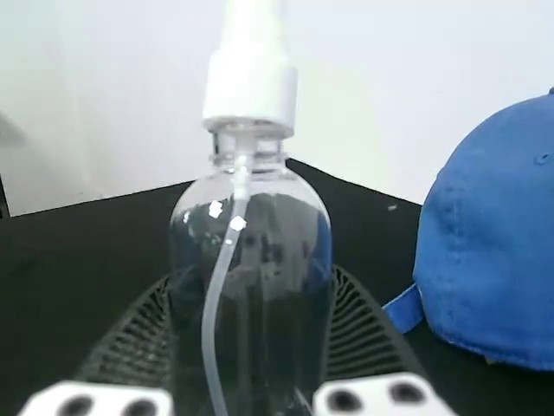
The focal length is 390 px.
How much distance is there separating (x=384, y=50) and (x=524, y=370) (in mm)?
292

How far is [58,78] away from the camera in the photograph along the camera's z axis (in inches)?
41.15

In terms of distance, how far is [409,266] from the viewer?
26.2 centimetres

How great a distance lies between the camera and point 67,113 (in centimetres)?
107.6

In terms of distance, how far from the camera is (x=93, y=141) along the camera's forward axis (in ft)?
3.340

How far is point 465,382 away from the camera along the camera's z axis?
170 mm

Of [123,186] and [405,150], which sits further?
[123,186]

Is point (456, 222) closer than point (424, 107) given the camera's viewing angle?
Yes

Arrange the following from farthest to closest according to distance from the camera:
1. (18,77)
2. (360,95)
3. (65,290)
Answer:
(18,77), (360,95), (65,290)

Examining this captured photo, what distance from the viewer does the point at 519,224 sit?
6.52 inches

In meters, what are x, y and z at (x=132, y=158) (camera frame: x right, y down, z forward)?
(-0.310, -0.100, 0.879)

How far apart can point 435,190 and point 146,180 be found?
737 millimetres

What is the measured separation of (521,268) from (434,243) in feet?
0.148

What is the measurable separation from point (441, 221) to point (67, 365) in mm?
189

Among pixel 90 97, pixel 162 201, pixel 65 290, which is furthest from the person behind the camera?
pixel 90 97

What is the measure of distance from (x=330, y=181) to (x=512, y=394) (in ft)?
0.866

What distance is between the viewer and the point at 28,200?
58.92 inches

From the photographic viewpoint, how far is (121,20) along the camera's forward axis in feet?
2.408

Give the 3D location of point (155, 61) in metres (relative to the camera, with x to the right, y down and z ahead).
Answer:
(-0.207, -0.251, 0.703)

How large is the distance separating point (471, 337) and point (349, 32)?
31.4 centimetres

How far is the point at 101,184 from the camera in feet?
3.483

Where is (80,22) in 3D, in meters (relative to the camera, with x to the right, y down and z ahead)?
(-0.419, -0.393, 0.862)

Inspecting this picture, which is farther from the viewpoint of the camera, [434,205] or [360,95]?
[360,95]
